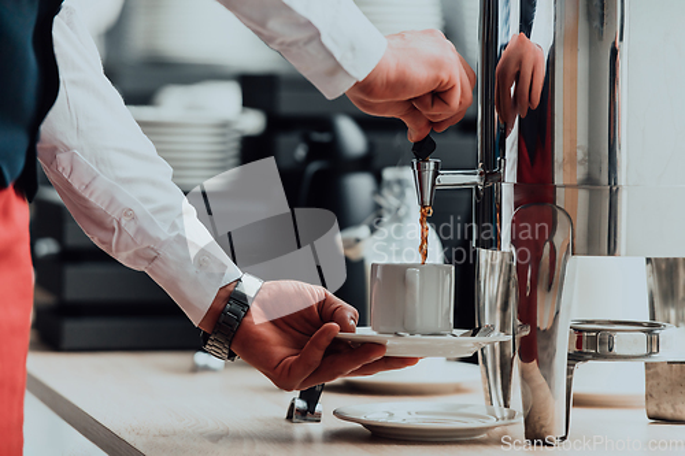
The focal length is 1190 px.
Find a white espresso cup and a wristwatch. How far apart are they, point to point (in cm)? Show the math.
White espresso cup: at (413, 299), depth ≈ 100.6 cm
Wristwatch: at (232, 318), depth ≈ 109.5 cm
Offset in the image plane ≈ 16.3 cm
Depth offset = 109.5 − 100.6 = 8.9 cm
Total distance = √(offset in the image plane² + depth offset²) = √(16.3² + 8.9²) = 18.6 cm
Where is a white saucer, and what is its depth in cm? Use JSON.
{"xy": [428, 419], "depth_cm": 104.5}
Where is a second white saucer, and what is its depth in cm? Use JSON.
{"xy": [424, 343], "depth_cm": 92.5}
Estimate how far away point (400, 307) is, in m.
1.008
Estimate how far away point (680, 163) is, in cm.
96.4
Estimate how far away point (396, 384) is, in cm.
125.1
